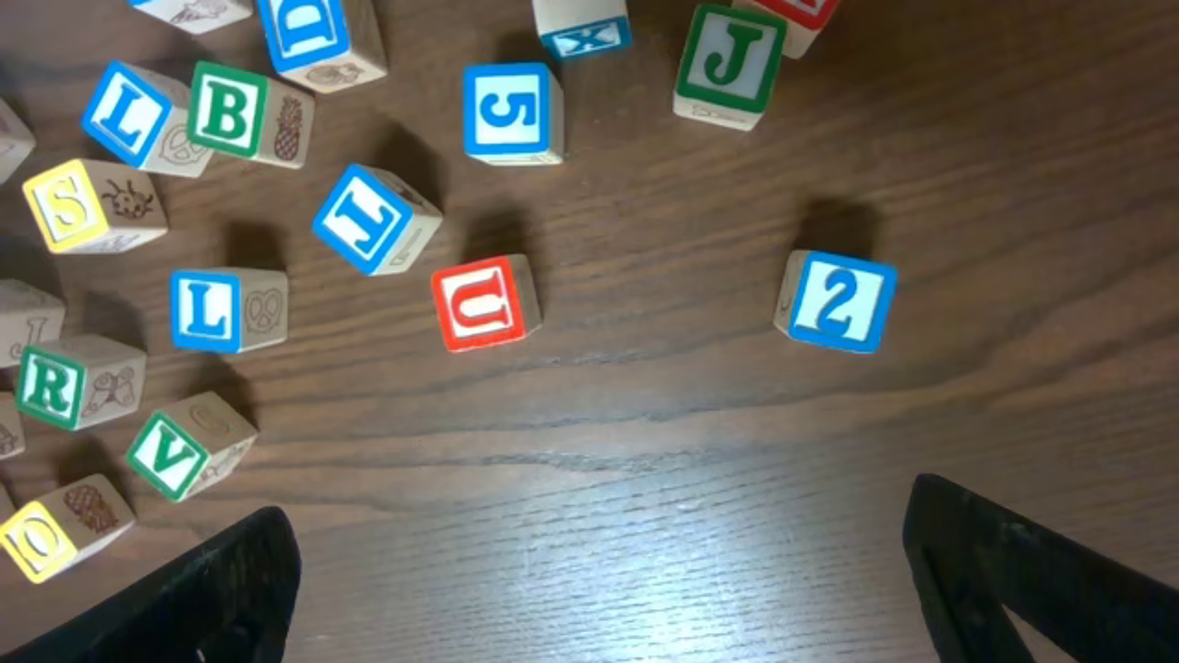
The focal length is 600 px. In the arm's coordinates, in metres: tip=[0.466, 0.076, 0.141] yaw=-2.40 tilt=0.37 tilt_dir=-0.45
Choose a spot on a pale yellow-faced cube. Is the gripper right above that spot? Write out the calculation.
Pale yellow-faced cube: pixel (96, 205)
Going straight down, the gripper lands at: (637, 386)
Offset right in the image: about -0.208 m
Offset up in the image: about 0.070 m
Image right, in the arm's axes = (cos(yaw), sin(yaw)) = (cos(-2.40), sin(-2.40)) = (-0.737, -0.675)
Image up, in the arm's axes = (-sin(yaw), cos(yaw)) = (0.675, -0.737)
Move = offset right * image right + offset up * image up = -0.208 * (-0.737, -0.675) + 0.070 * (0.675, -0.737) = (0.201, 0.089) m
Target = tip + move = (0.466, 0.076) + (0.201, 0.089) = (0.667, 0.165) m
Length of the move = sqrt(0.201^2 + 0.089^2) = 0.220 m
Lined up (within 0.02 m)? 0.220 >= 0.02, so no
